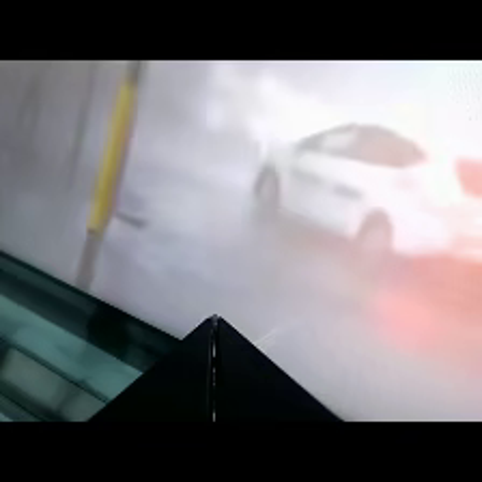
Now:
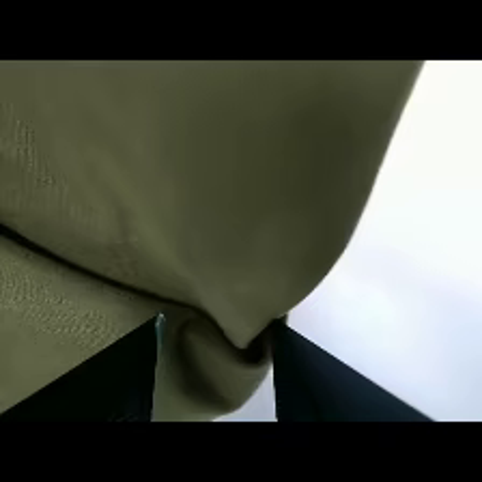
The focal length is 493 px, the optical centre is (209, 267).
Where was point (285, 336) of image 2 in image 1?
on the gripper
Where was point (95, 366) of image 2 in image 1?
on the gripper
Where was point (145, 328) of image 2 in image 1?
on the gripper
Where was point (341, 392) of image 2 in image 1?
on the gripper
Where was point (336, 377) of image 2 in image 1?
on the gripper
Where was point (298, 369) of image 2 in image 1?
on the gripper
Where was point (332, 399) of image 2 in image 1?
on the gripper
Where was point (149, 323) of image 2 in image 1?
on the gripper
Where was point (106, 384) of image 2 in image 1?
on the gripper
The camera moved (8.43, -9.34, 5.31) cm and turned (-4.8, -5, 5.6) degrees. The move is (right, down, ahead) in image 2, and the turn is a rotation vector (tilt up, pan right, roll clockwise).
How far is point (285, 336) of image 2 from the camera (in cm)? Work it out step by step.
In image 1: it moves with the camera, so can't triangulate
Estimated depth ≈ 14.9 cm
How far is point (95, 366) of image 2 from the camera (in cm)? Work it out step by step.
In image 1: it moves with the camera, so can't triangulate
Estimated depth ≈ 12.4 cm
